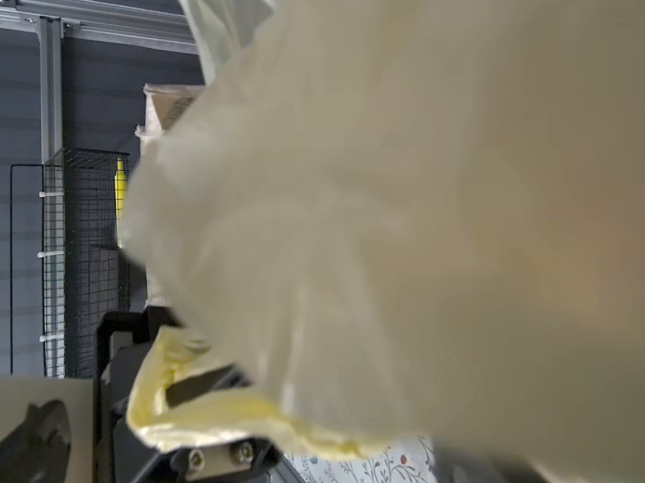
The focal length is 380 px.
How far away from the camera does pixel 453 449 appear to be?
97mm

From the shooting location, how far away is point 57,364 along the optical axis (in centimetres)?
55.3

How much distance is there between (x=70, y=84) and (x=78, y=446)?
623mm

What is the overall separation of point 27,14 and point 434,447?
0.736 metres

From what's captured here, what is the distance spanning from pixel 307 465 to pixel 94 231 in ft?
1.639

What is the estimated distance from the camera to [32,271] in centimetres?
53.6

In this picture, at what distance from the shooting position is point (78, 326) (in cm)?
57.1

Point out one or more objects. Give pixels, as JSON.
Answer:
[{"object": "bag", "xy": [200, 404]}]

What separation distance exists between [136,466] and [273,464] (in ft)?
0.188

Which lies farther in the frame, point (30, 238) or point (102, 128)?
point (102, 128)

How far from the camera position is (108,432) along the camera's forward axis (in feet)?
0.433

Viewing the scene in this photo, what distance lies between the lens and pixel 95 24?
556mm

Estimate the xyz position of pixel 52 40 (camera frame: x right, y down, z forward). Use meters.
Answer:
(-0.436, -0.305, 0.522)

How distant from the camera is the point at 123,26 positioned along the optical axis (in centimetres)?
57.8

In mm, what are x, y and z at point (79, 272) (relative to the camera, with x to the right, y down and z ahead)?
(-400, 49, 569)

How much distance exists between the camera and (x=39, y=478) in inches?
2.96
